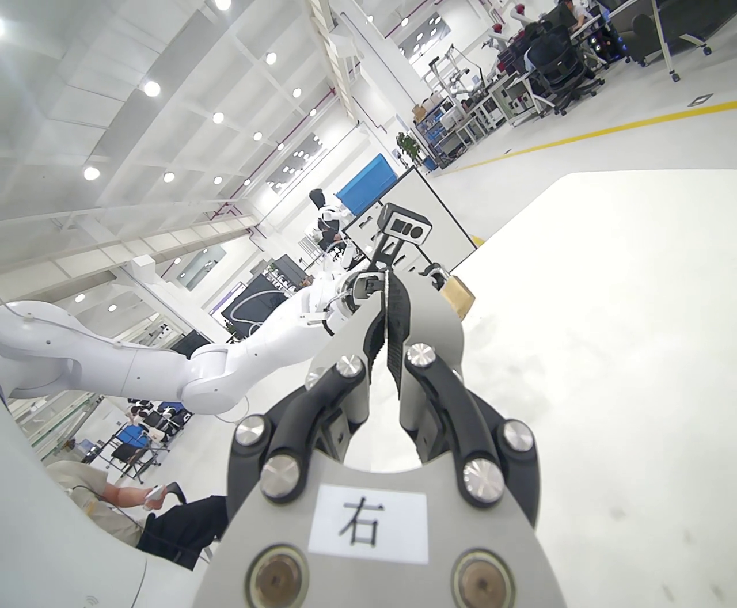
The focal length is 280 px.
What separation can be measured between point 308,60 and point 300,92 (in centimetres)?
67.3

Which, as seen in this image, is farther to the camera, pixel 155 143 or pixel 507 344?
pixel 155 143

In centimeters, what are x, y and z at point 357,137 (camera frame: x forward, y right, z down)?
(608.7, -28.3, -331.1)

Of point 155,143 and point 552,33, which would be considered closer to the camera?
point 552,33

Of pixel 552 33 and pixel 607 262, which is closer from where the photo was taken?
pixel 607 262

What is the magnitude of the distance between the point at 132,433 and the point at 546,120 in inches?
315.62

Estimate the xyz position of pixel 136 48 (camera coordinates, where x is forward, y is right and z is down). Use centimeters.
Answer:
(266.1, -255.2, -256.2)

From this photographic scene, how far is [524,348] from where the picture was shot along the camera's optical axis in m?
0.34

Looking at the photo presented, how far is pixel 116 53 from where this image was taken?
253.5 centimetres

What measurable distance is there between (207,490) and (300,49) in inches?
257.03

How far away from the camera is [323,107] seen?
6.00 metres

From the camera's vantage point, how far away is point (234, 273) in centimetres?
607.2

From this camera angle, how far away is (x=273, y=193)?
6319 mm

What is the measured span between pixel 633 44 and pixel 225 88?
5.21 metres

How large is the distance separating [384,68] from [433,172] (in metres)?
2.26

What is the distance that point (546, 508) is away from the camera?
0.667ft

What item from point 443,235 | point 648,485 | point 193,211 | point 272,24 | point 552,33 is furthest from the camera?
point 193,211

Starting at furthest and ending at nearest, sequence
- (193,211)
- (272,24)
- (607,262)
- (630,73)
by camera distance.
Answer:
(193,211)
(272,24)
(630,73)
(607,262)

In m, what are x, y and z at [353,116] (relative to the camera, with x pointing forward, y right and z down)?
(6.000, -0.384, -3.734)

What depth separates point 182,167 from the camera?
15.674 feet

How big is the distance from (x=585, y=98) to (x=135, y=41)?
5182 millimetres

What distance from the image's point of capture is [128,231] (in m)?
4.78

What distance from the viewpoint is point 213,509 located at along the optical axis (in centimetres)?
101.5
